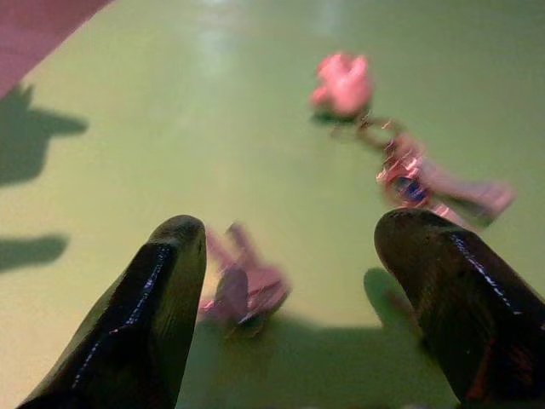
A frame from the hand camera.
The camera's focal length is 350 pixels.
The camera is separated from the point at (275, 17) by 0.289 metres.
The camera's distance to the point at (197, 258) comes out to 0.096 metres.
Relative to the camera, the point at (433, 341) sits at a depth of 0.081 metres.
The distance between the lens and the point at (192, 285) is 0.088 metres.
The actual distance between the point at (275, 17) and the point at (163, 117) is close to 0.148 metres.
